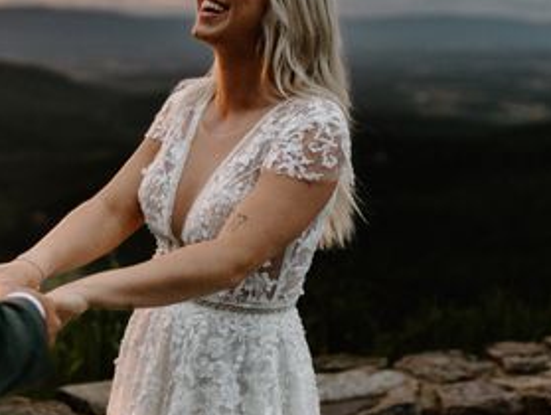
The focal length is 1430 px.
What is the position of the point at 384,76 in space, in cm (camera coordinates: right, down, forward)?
(72, -88, 957)

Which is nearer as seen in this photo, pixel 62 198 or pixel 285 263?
pixel 285 263

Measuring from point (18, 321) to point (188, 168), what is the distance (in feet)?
5.03

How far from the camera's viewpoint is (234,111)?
3.47 m

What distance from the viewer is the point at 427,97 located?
958 cm

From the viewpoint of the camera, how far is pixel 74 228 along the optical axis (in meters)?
3.52

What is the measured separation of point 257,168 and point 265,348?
45cm

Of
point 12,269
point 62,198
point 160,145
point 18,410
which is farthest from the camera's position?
point 62,198

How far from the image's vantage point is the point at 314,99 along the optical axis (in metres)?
3.30

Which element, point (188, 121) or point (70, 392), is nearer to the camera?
point (188, 121)

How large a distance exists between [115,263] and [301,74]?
312 cm

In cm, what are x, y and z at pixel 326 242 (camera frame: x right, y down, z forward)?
(13, 9, 377)

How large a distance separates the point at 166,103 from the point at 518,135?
5833mm

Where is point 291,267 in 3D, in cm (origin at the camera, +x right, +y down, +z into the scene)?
(4, 14, 340)

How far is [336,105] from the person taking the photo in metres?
3.32

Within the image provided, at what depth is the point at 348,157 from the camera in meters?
3.28

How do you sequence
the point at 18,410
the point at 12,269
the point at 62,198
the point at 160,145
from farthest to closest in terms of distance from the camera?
the point at 62,198
the point at 18,410
the point at 160,145
the point at 12,269

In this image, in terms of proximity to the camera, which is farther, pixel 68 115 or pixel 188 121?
pixel 68 115

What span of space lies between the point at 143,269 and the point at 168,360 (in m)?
0.47

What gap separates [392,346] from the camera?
585 centimetres

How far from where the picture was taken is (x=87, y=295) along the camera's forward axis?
2853 mm

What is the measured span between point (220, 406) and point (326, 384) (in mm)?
1751

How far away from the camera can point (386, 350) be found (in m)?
5.83
